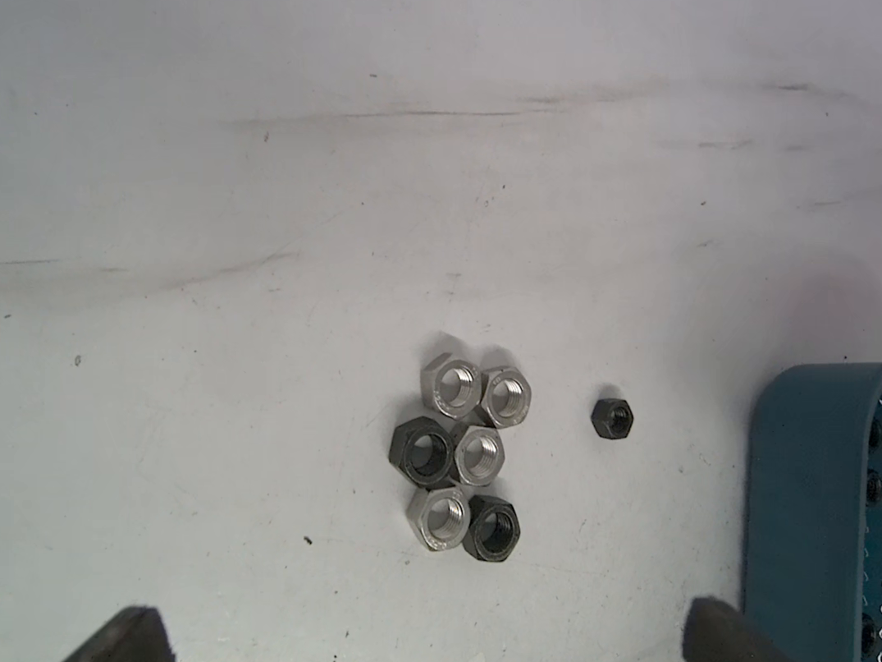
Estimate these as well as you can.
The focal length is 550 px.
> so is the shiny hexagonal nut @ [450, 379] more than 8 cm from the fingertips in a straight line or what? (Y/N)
Y.
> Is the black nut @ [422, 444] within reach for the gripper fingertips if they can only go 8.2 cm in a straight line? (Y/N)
N.
